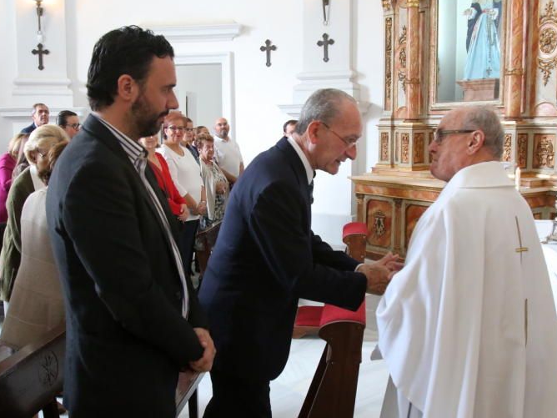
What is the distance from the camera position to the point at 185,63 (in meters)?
8.82

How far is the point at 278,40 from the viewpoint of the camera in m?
8.29

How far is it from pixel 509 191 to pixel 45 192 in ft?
6.28

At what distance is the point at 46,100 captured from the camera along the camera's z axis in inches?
338

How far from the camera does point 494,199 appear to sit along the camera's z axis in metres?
2.05

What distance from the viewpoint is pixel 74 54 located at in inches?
348

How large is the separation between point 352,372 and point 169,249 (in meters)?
0.90

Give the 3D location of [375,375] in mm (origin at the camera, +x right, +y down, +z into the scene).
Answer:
(631, 1083, 3993)

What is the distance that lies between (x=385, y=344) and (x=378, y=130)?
5446mm

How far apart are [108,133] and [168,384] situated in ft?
2.23

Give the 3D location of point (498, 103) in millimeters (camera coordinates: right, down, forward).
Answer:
(2187, -1055, 6092)

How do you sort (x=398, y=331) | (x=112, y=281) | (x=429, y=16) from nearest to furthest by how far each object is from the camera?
(x=112, y=281), (x=398, y=331), (x=429, y=16)

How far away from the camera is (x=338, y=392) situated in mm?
2229

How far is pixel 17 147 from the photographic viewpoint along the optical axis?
468cm

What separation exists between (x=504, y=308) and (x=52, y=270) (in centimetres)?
186

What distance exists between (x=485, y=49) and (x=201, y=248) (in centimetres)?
412

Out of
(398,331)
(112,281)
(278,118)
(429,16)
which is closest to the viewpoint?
(112,281)

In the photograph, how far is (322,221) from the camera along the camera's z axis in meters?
8.11

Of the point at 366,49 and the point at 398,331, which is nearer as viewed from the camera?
the point at 398,331

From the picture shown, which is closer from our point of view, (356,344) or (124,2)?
(356,344)

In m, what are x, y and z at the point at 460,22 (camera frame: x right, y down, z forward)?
(1.98, -2.03, 6.65)

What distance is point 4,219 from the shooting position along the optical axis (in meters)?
5.33

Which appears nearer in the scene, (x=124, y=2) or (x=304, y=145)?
(x=304, y=145)
